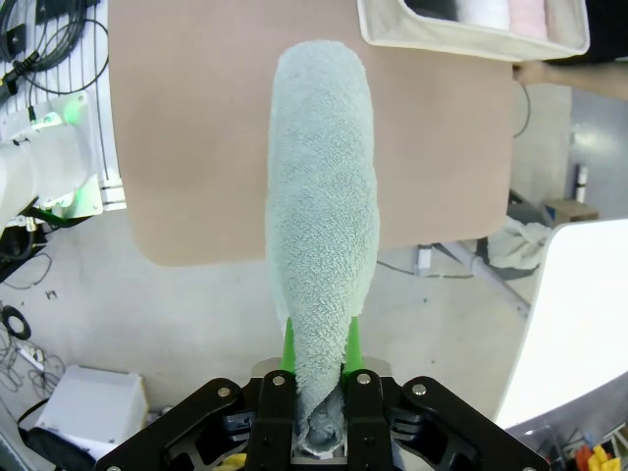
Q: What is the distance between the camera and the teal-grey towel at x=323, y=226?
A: approximately 13.9 cm
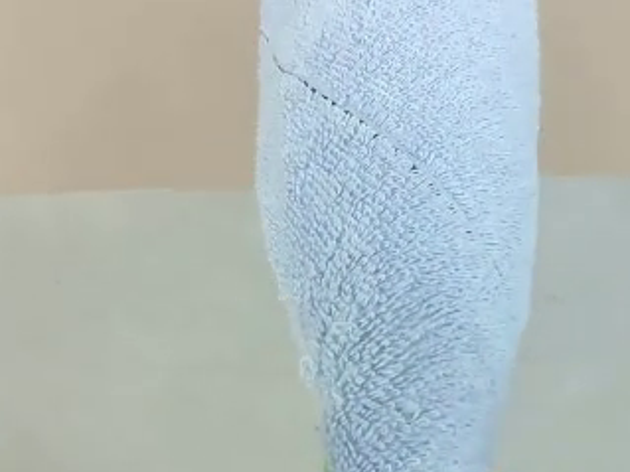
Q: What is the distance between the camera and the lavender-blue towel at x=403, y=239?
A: approximately 11.9 cm
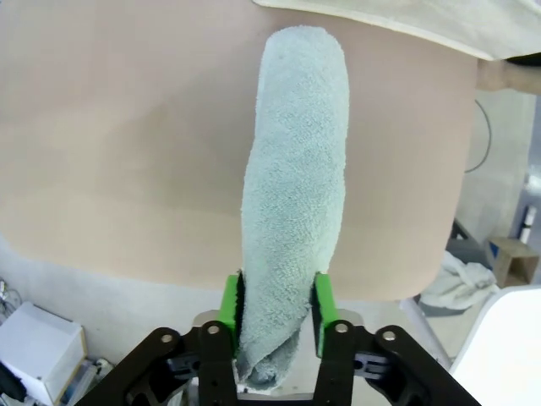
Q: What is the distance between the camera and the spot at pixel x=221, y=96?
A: approximately 27.0 cm
